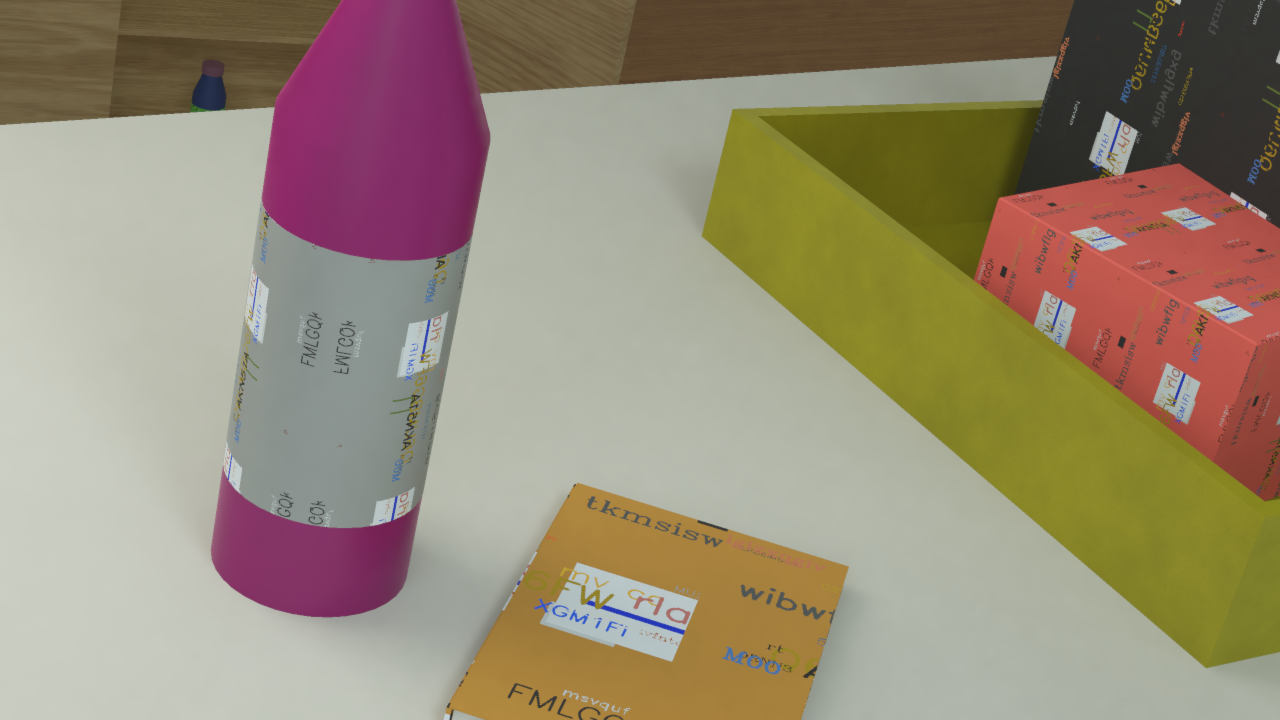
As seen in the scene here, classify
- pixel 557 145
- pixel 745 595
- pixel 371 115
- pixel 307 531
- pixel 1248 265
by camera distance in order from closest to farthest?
pixel 371 115 → pixel 307 531 → pixel 745 595 → pixel 1248 265 → pixel 557 145

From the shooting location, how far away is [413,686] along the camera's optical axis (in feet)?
2.714

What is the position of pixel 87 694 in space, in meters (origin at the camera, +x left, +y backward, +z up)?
(0.190, -0.785, -0.115)

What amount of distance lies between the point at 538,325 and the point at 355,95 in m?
0.346

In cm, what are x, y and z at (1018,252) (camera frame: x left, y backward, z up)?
(-18.1, -109.3, 5.1)

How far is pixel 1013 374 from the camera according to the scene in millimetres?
1036

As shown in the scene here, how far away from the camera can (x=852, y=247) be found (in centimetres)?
112.7

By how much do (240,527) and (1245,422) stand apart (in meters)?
0.463

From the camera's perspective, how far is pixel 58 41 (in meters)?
2.933

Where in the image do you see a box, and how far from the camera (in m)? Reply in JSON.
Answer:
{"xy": [1156, 302], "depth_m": 1.039}

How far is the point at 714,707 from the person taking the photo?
83.6 centimetres

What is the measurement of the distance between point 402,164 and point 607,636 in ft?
0.672

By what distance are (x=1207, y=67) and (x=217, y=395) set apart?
534 millimetres

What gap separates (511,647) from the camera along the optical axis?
33.17 inches

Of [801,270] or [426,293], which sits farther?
[801,270]

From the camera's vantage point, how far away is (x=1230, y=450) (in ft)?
3.403

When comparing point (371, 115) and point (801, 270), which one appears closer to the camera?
point (371, 115)

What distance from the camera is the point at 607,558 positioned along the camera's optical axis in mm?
910
